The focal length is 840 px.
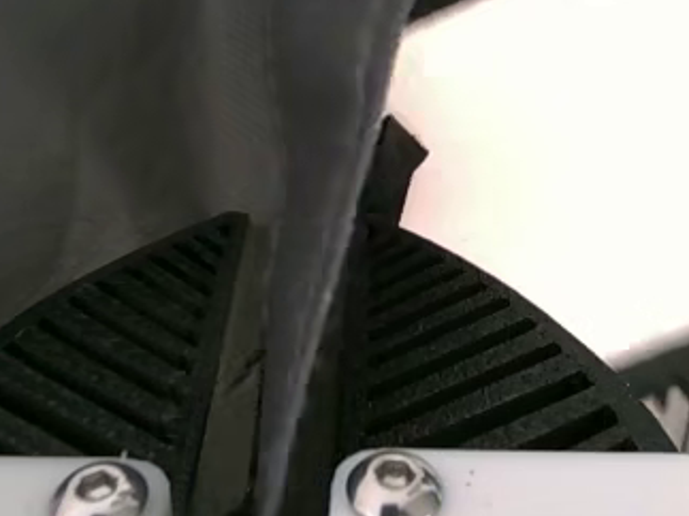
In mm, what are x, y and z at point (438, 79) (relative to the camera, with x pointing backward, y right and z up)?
(-379, 44, 83)

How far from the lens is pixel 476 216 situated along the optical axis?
0.379m

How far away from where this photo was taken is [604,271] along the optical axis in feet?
1.336

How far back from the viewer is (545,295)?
39.1 centimetres

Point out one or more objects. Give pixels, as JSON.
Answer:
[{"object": "bag", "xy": [82, 30]}]

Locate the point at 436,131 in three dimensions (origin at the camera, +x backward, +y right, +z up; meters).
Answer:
(-0.375, 0.042, 0.058)

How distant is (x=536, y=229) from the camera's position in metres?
0.393

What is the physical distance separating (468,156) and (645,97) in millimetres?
123

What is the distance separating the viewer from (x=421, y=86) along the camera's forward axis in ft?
1.230

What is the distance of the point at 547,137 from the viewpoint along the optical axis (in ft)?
1.319

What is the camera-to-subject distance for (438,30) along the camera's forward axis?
0.382 meters

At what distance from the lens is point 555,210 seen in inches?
15.69

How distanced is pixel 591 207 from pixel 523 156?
4.6cm
